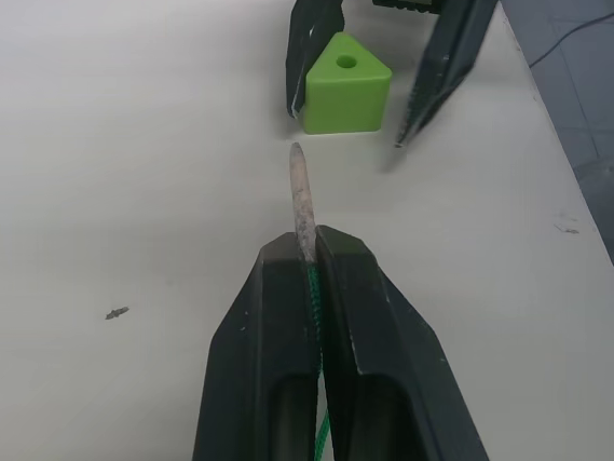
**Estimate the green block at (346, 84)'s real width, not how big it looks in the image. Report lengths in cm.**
Roughly 3.2 cm

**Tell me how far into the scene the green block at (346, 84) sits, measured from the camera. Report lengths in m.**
Roughly 0.152 m

